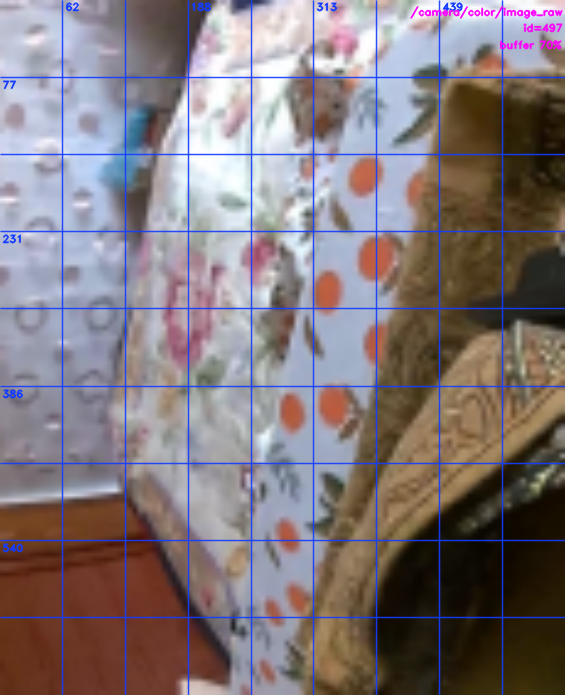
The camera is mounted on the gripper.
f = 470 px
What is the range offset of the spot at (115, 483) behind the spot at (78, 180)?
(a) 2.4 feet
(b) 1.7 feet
(b)

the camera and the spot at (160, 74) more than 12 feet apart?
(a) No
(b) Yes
(a)

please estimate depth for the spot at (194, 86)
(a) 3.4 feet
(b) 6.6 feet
(a)

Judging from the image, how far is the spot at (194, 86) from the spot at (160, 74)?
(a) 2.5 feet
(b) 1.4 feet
(a)

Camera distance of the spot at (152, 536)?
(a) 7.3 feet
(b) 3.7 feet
(b)

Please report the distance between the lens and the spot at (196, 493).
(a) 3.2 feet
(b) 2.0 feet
(a)

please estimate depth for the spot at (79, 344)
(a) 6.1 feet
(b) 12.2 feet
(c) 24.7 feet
(a)

